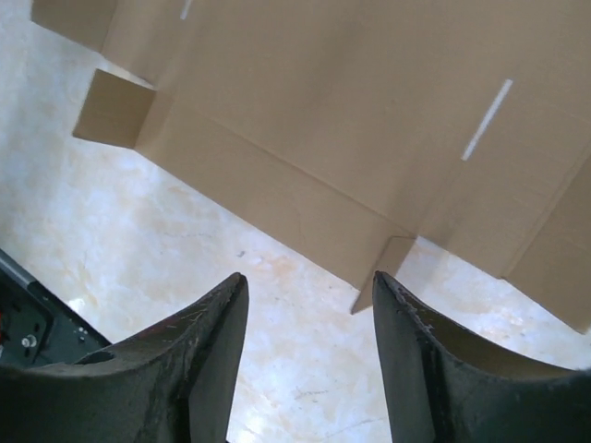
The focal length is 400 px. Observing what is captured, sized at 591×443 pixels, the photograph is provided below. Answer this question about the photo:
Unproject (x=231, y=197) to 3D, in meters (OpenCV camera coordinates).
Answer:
(-0.053, -0.020, 0.339)

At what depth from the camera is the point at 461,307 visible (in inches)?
11.00

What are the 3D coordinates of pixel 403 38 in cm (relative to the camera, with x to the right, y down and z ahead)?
(7.5, -12.7, 27.3)

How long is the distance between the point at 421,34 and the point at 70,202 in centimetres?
35.7

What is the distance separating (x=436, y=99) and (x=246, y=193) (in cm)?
16.3

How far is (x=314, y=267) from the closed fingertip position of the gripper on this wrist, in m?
0.171

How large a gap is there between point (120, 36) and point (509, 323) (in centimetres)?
39.5

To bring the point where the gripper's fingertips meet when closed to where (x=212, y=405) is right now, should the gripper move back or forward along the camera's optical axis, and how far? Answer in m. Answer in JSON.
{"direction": "back", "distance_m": 0.047}

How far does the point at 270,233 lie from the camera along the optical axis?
0.330 m

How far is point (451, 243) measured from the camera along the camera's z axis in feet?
0.908

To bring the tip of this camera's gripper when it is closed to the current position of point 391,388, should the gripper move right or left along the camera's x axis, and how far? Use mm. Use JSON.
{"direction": "right", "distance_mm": 23}

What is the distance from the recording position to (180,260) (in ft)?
1.206

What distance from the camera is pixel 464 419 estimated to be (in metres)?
0.059

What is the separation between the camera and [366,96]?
28.7cm

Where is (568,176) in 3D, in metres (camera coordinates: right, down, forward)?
(0.176, -0.029, 0.245)

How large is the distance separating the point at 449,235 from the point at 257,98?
181 millimetres

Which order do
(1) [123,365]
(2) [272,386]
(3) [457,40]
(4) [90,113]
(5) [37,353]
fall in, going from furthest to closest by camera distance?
(5) [37,353]
(2) [272,386]
(4) [90,113]
(3) [457,40]
(1) [123,365]

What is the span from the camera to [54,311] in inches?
16.99

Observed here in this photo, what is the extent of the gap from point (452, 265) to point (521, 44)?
0.152 m

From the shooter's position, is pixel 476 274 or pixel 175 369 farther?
pixel 476 274

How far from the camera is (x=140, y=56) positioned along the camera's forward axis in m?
0.356

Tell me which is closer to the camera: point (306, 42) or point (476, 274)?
point (476, 274)

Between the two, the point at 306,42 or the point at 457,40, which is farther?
the point at 306,42

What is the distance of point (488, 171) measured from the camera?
0.262 metres

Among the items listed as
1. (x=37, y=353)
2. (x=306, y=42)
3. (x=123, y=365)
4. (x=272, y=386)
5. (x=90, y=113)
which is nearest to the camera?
(x=123, y=365)

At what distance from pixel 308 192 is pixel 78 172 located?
0.239 m

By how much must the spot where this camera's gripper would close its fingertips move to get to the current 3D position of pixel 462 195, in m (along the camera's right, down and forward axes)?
(0.110, -0.040, 0.121)
